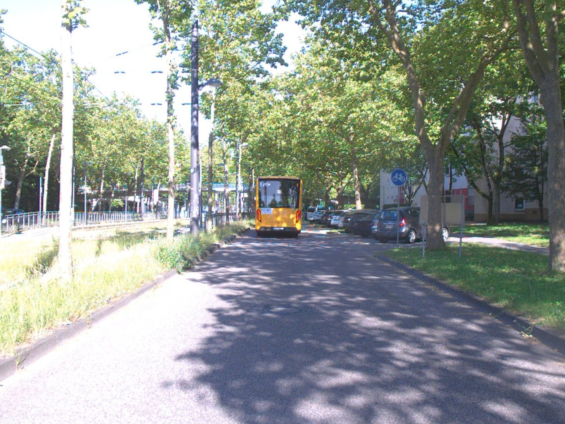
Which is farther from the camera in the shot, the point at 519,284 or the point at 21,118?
the point at 21,118

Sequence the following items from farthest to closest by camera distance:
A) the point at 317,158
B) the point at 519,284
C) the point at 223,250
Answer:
1. the point at 317,158
2. the point at 223,250
3. the point at 519,284

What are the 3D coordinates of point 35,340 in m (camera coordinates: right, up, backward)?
(-2.51, -1.25, -6.32)

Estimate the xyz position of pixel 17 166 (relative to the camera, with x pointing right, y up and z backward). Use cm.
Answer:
(-3348, 549, -7836)

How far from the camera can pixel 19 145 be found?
197ft

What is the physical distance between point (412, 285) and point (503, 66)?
45.4 ft

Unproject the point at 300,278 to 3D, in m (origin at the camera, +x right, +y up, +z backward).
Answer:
(0.39, -1.38, -13.47)

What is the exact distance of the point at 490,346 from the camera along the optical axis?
22.7ft

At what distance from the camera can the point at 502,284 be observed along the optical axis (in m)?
10.1

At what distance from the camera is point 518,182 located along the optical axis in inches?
1934

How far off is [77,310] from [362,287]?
571cm

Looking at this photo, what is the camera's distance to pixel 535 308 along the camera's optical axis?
8169 millimetres

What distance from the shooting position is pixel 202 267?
51.2ft

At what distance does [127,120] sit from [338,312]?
153ft

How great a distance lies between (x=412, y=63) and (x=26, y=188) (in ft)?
227

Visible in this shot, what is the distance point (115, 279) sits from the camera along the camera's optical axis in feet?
34.4

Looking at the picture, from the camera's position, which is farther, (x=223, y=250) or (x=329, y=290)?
(x=223, y=250)

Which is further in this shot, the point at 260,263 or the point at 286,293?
the point at 260,263

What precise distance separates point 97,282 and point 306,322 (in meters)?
3.40

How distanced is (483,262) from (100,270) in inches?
352

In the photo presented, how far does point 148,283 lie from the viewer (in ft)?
36.7

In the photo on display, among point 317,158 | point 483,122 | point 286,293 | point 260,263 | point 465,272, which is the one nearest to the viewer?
point 286,293

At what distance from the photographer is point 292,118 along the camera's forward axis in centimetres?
4494
